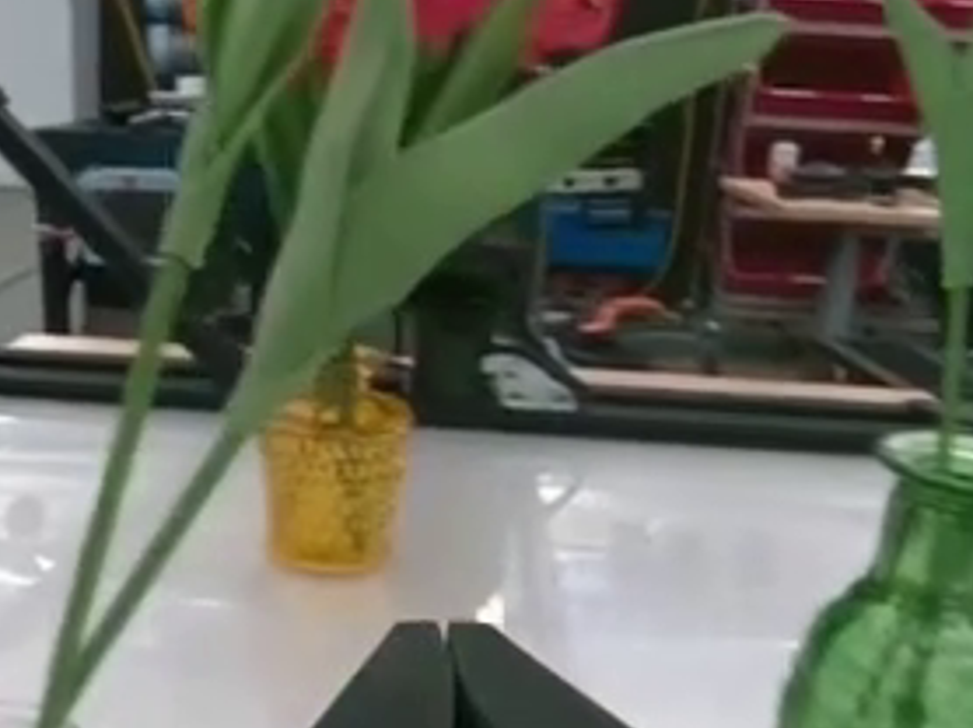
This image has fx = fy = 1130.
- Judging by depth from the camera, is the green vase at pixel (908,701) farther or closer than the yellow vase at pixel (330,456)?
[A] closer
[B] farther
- [A]
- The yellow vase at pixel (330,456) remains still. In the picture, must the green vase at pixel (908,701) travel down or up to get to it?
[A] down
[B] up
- [B]
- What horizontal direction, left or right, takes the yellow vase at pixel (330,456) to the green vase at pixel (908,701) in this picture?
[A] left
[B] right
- [B]
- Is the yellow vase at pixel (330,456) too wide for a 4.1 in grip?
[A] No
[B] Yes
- [A]
